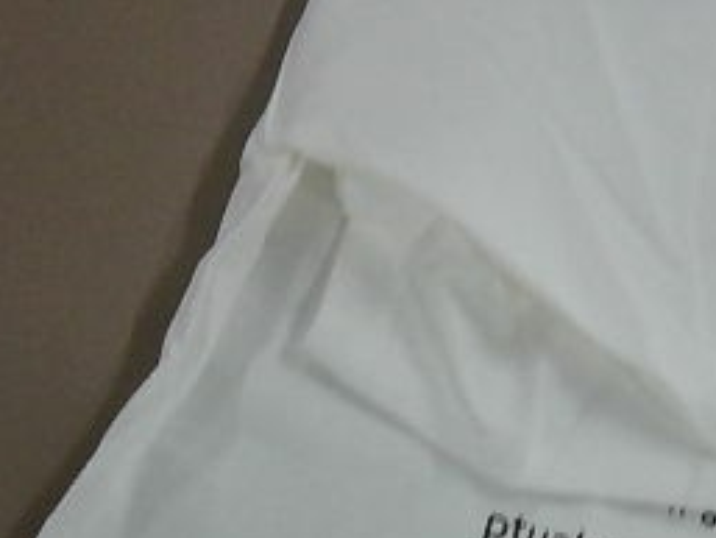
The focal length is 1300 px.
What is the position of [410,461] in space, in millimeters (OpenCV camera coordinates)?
(13, 47, 316)

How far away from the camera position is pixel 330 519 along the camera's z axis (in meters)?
0.310

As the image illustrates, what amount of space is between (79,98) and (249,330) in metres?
0.069

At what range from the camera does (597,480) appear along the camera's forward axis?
0.323 m

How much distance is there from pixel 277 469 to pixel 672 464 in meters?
0.103

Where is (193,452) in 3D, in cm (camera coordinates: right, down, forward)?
(-3.9, 4.4, 31.2)

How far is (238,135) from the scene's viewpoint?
33.6cm

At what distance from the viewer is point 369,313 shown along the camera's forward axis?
32.5cm

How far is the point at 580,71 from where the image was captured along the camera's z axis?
14.04 inches

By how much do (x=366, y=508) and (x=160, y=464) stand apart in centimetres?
5.0

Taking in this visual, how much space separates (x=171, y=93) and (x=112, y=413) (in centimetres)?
8.2

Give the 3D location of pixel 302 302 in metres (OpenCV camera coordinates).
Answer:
(-0.014, 0.008, 0.325)

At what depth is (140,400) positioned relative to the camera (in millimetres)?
311

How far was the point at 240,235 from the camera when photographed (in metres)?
0.327

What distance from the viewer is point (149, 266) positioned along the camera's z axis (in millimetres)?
324

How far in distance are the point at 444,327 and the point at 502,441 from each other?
32 millimetres

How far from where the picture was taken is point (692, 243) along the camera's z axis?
1.144 ft

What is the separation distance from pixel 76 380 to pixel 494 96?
0.427ft
